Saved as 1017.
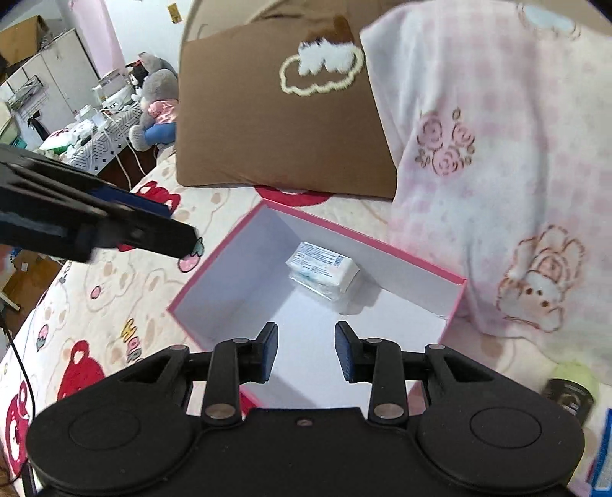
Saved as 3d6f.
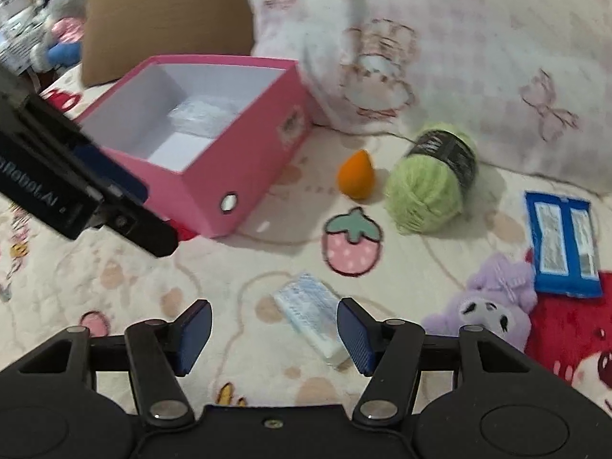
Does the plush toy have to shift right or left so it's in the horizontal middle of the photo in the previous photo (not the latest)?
right

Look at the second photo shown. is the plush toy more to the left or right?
right

